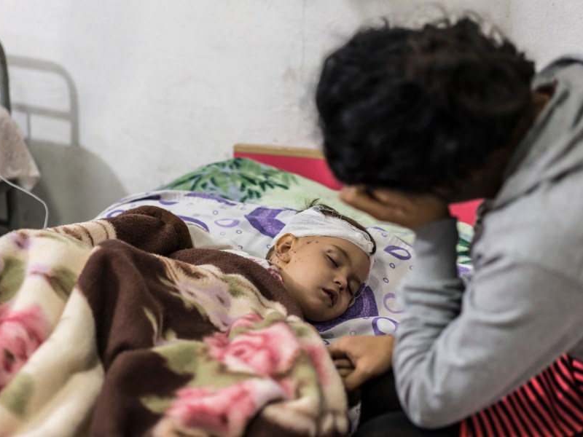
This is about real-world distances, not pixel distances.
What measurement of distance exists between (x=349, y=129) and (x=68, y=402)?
48cm

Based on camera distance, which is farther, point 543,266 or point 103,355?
point 103,355

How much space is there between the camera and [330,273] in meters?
1.22

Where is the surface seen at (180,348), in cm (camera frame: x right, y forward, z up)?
(-15, 80, -17)

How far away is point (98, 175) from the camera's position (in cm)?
242

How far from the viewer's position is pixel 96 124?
2.35m

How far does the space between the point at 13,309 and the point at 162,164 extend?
5.06ft

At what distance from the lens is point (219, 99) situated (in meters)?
2.20

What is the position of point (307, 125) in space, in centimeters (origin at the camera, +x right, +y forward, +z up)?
(6, 205, 31)

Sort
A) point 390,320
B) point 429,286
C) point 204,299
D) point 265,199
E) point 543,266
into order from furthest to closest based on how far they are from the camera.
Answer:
point 265,199 → point 390,320 → point 204,299 → point 429,286 → point 543,266

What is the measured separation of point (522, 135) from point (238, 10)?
159 centimetres

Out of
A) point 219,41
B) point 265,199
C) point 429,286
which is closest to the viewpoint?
point 429,286

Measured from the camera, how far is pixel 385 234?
1.58m

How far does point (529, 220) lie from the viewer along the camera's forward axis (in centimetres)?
61

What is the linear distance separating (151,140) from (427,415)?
6.02 ft

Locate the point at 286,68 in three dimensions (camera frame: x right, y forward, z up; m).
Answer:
(-0.02, 2.09, 0.51)

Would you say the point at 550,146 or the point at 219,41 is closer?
the point at 550,146

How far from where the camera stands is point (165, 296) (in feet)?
3.02

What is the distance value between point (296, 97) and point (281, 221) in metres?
0.66

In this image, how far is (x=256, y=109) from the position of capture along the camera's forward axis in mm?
2161

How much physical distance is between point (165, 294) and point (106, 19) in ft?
5.29

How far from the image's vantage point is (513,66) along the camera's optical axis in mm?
665

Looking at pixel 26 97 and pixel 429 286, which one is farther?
pixel 26 97
